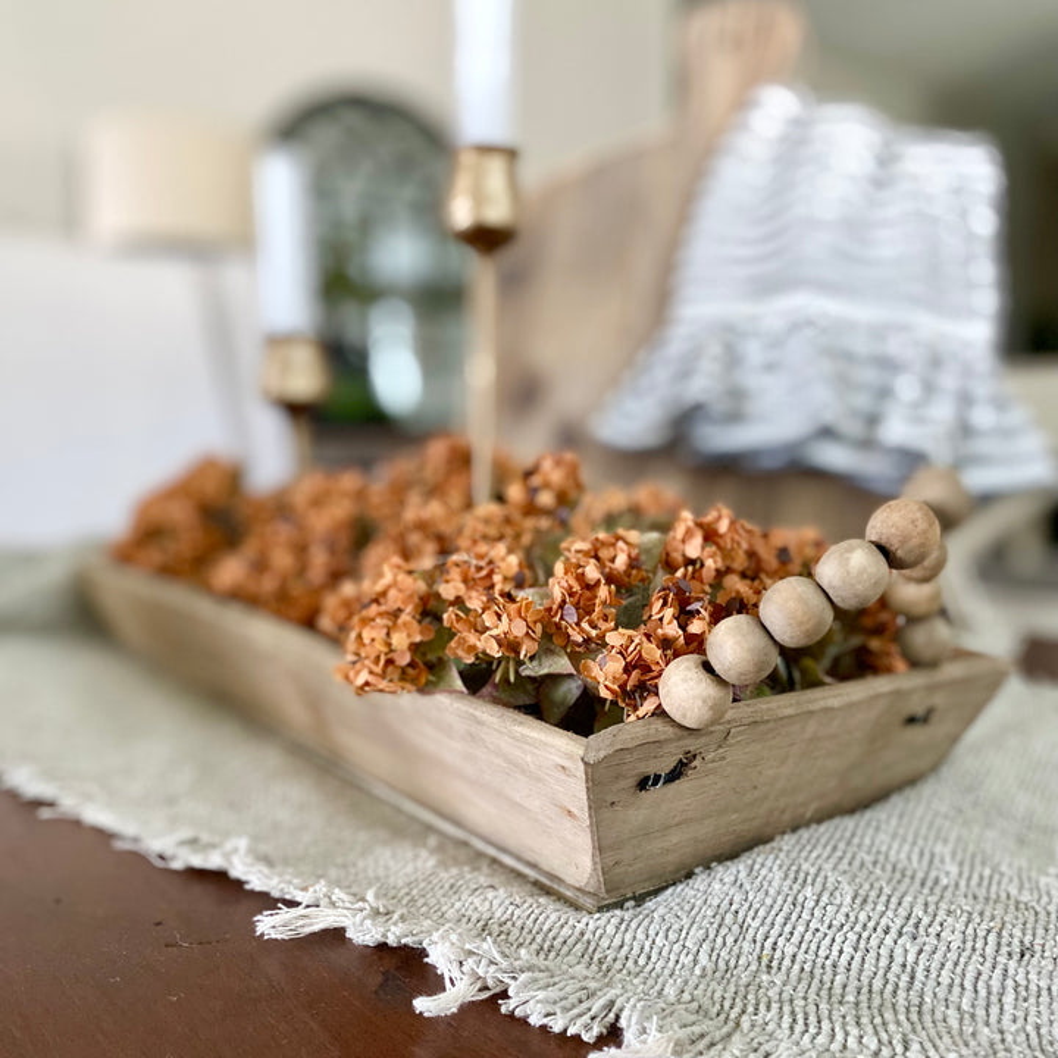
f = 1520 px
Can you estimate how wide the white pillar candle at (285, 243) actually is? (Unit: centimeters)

3.4 cm

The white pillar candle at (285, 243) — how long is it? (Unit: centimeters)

11.2 cm

